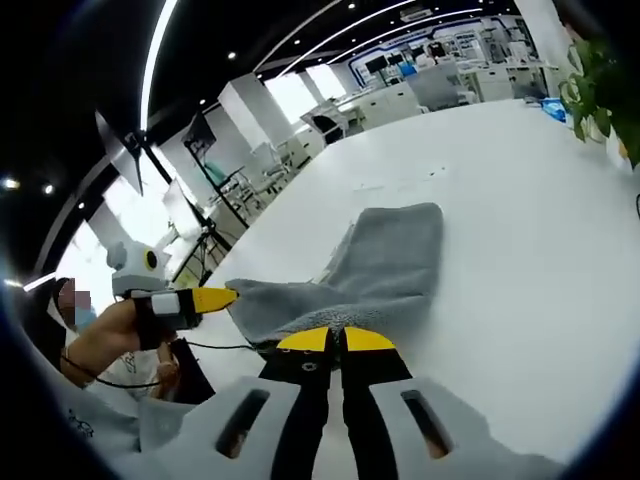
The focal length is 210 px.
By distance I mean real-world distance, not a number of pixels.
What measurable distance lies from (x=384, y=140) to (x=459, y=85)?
190.4 cm

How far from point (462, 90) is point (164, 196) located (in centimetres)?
275.3

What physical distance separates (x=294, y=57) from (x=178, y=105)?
3.363m

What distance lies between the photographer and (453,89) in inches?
62.84

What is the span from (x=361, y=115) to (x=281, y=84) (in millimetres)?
3514

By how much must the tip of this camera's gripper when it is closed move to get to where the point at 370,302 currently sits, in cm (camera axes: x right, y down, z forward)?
(4.1, 3.5, 14.4)

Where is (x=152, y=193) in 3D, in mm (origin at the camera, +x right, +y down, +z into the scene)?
(-3659, -856, 3128)

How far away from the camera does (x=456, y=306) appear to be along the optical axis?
0.216 metres

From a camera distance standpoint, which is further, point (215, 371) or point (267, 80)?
point (267, 80)

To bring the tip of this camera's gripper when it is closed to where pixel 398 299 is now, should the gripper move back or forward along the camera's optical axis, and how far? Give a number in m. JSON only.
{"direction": "forward", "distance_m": 0.128}

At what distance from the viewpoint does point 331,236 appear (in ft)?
1.543

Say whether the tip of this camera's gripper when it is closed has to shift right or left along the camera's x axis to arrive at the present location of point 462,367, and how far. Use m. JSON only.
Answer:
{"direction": "right", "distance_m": 0.127}

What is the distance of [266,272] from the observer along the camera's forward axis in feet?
1.656

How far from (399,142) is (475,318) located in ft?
2.156

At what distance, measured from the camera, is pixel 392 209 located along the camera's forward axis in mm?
373

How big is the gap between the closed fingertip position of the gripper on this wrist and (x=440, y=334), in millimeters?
150

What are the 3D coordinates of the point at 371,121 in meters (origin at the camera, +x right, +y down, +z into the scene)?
(0.556, -1.589, 2.627)

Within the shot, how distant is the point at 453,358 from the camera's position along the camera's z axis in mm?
174

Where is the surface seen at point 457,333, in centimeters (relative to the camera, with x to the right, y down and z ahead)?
(14.3, 11.1, 19.2)

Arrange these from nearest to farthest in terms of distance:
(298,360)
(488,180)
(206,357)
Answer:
(298,360) → (488,180) → (206,357)

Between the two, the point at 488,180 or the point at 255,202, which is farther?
the point at 255,202

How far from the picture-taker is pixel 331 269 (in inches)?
14.92

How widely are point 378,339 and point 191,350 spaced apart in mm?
585

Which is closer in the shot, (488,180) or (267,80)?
(488,180)

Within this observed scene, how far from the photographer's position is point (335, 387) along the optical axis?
215 mm

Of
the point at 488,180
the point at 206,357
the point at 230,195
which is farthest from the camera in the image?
the point at 230,195

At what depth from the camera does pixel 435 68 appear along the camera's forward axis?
5.109ft
